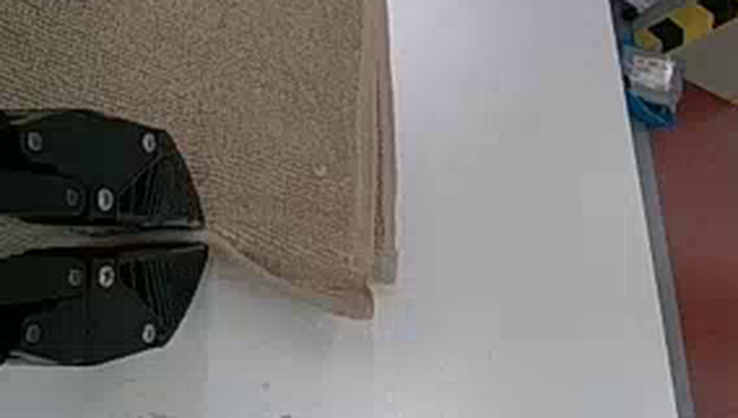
**Question:** Is it pixel (203, 53) or pixel (417, 289) that's farther from the camera?
A: pixel (417, 289) B: pixel (203, 53)
**Answer:** A

**Question:** Looking at this photo, what's the depth of pixel (115, 141)?
A: 34.3 cm B: 16.4 cm
**Answer:** B

**Question:** What's the distance to pixel (643, 159) from the camera position?
A: 329.5 cm B: 199.2 cm C: 120.4 cm D: 72.8 cm
**Answer:** B

**Question:** How far from pixel (417, 289) is pixel (183, 99)?
A: 12.9 cm B: 9.0 cm
**Answer:** A

